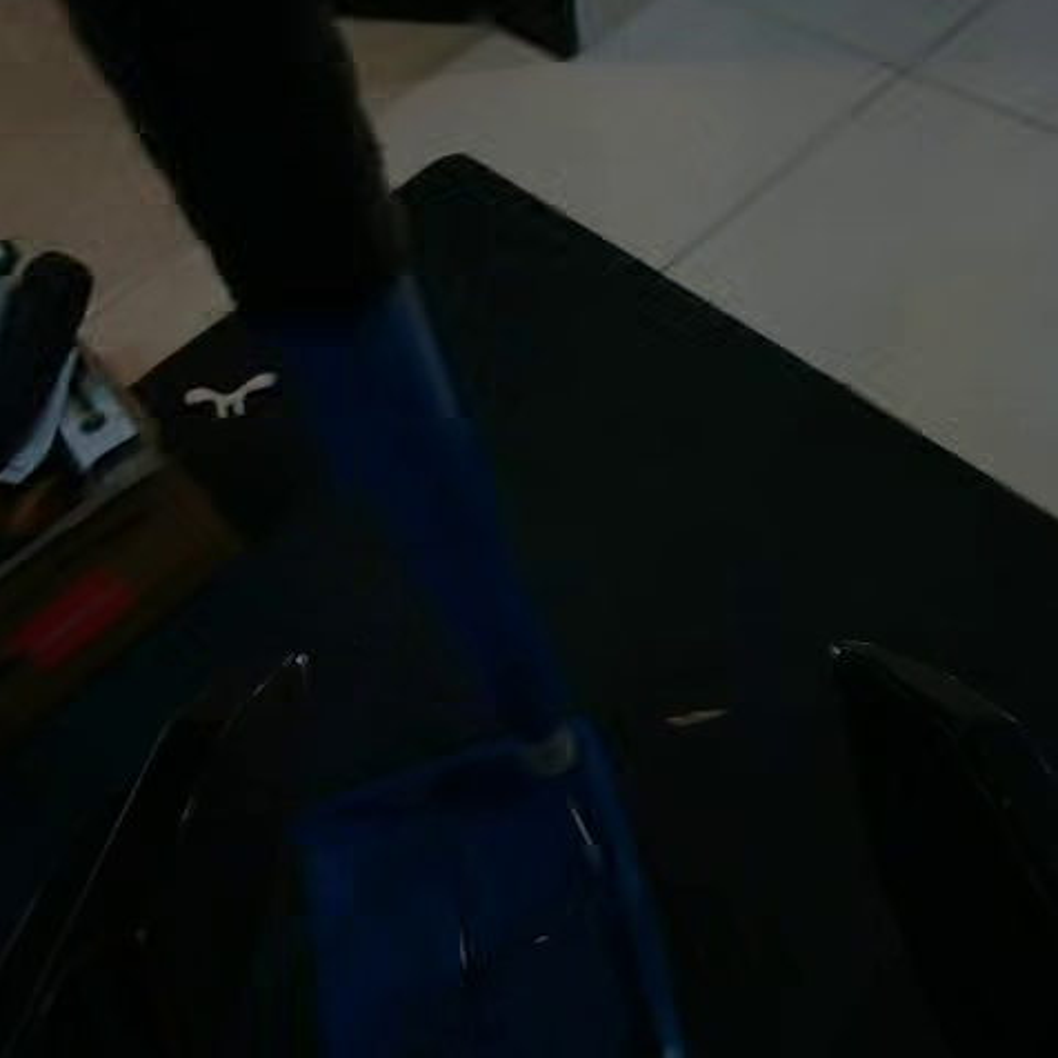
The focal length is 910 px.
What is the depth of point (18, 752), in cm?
76.7
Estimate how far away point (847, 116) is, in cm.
106.2
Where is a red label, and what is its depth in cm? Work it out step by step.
Position in the image: (98, 601)
Opposite edges: (26, 660), (122, 580)
Apparent size = √((122 - 26)² + (660 - 580)²) = 125 px
Real size ≈ 9.6 cm
Depth = focal length × real size / apparent size = 910 × 9.6 / 125 = 69.9 cm
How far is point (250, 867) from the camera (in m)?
0.088
